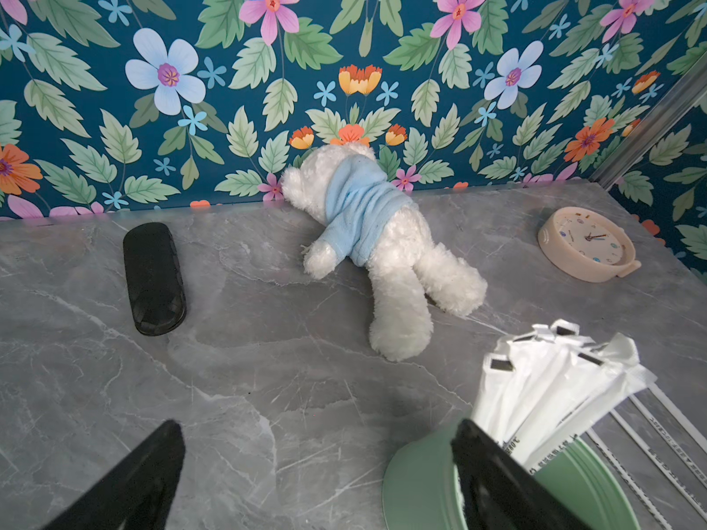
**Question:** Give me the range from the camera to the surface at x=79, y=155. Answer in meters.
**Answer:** About 0.366 m.

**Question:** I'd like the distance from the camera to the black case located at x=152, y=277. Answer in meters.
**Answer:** About 0.343 m.

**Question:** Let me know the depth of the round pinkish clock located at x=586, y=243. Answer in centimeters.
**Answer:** About 52.7 cm.

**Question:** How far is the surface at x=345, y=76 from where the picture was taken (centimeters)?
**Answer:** About 40.3 cm.

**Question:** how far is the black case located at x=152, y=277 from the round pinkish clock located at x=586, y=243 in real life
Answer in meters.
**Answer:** About 0.654 m.

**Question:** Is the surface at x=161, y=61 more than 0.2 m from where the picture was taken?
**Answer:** Yes.

